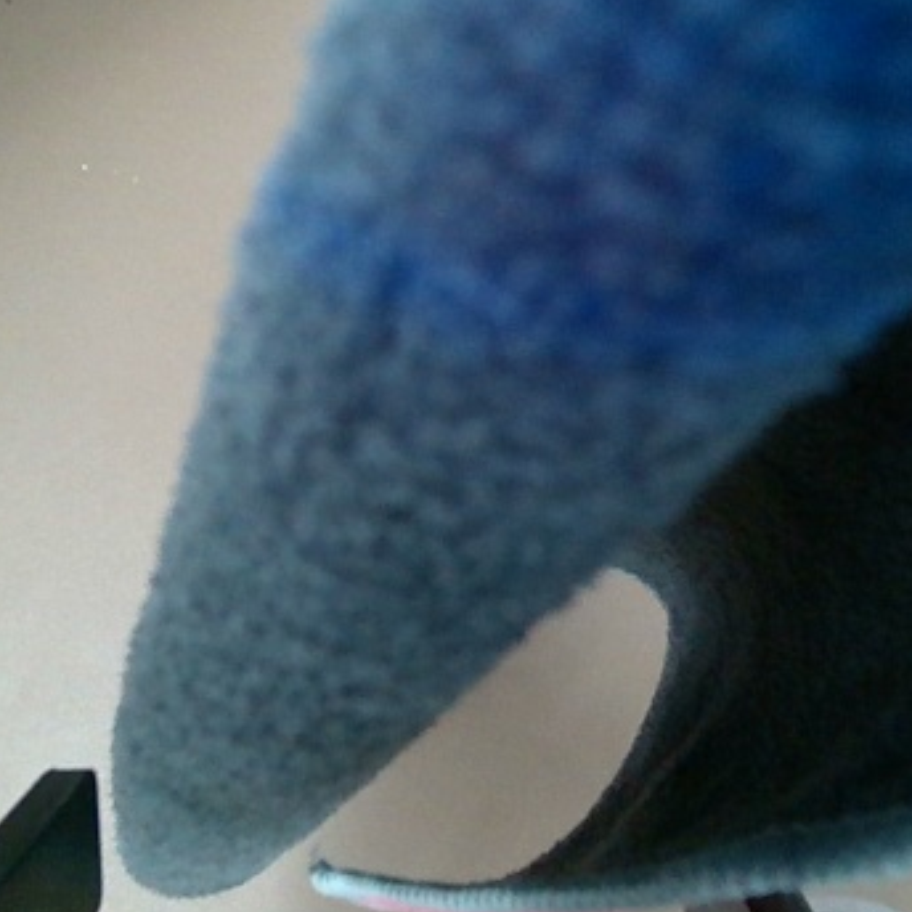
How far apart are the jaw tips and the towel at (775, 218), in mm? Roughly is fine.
124 millimetres
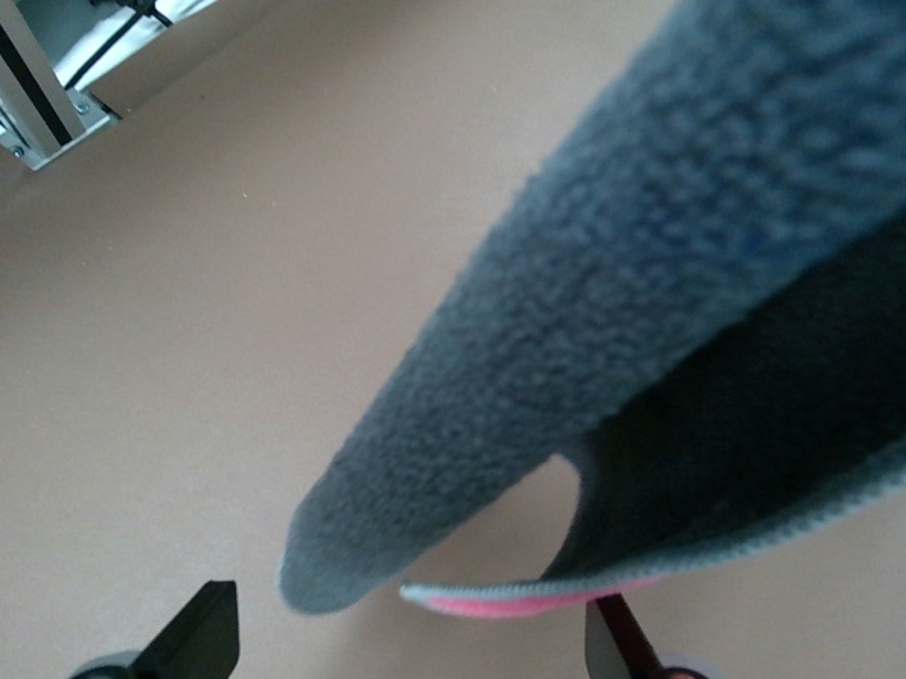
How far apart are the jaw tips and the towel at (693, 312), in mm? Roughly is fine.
112 millimetres
